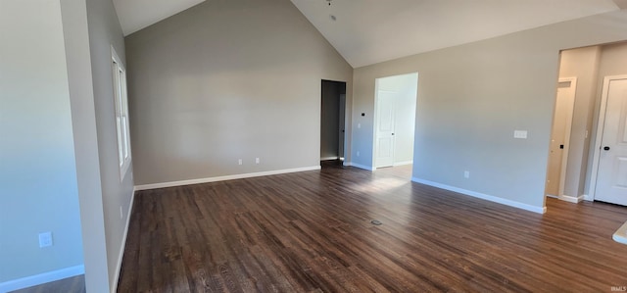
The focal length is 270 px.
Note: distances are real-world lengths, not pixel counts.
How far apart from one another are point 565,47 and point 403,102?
4.01 metres

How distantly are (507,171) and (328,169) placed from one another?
3.79 m

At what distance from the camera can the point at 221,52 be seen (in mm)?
5215

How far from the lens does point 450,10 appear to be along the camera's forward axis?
400cm

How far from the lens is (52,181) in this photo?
6.91 ft

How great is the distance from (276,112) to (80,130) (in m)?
4.46

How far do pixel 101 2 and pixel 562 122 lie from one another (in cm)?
640

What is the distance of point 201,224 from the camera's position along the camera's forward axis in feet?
10.9

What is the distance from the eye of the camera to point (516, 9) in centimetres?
355

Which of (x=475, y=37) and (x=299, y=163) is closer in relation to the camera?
(x=475, y=37)

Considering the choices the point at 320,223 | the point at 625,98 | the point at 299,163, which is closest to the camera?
the point at 320,223

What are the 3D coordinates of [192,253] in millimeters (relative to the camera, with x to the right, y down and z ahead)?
(-1194, 1054, 2646)

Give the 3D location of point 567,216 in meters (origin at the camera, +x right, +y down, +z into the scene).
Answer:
(3.56, 0.97, 3.76)

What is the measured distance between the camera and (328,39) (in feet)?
21.1

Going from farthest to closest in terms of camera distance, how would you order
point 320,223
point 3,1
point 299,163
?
point 299,163 → point 320,223 → point 3,1

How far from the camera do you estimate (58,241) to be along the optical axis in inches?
85.3

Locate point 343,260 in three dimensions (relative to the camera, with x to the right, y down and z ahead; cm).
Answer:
(28, 108, 254)

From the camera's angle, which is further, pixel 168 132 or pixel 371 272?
pixel 168 132

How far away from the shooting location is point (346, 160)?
7.48m

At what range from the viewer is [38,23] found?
196cm

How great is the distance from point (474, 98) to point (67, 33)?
5107 millimetres

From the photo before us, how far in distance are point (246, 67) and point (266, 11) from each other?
127cm
